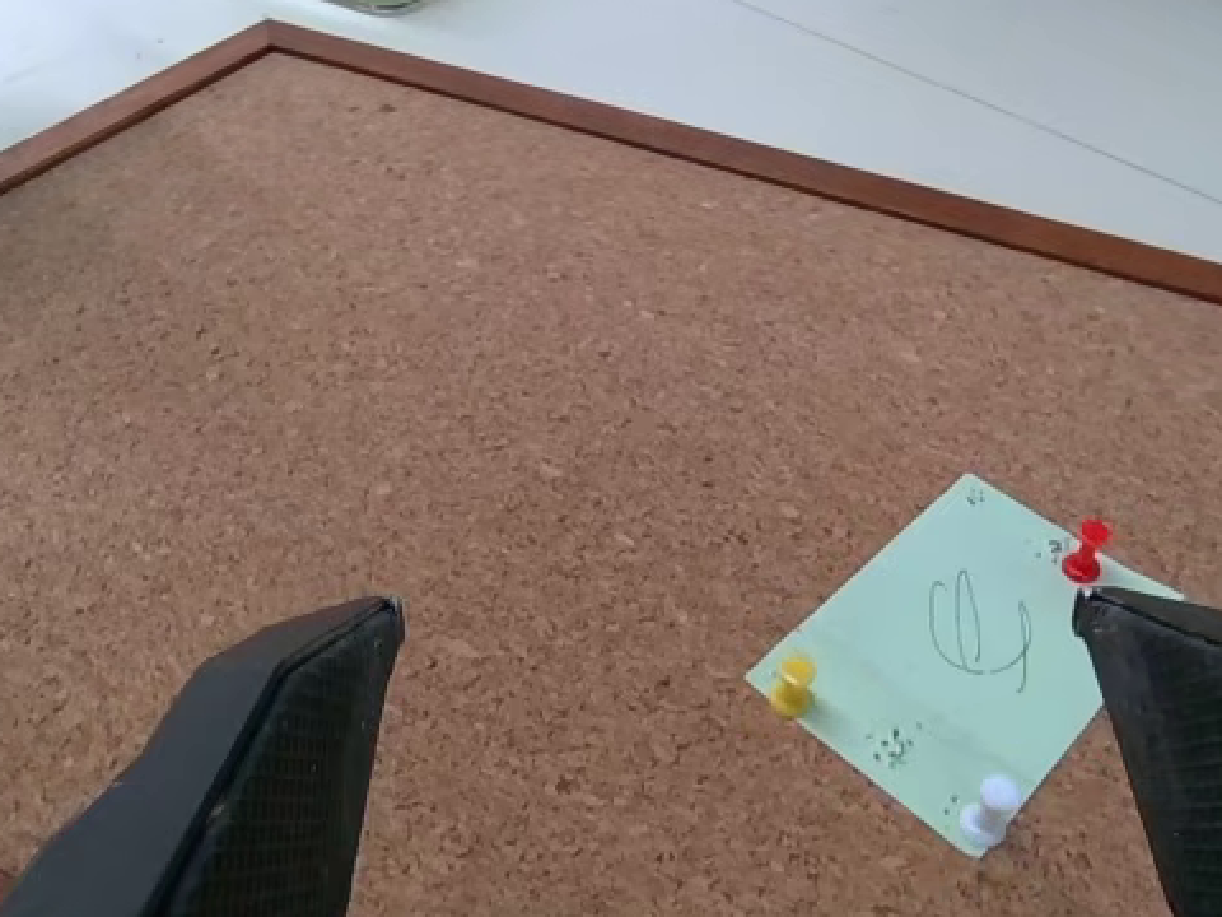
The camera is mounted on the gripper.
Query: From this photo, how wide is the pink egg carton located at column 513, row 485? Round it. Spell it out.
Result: no pink egg carton in view
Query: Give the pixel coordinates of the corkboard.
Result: column 556, row 436
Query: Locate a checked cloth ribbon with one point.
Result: not in the image
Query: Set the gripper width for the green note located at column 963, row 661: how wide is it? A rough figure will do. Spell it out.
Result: fifty millimetres
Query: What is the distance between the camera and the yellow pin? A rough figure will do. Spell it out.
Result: one hundred seventy-five millimetres
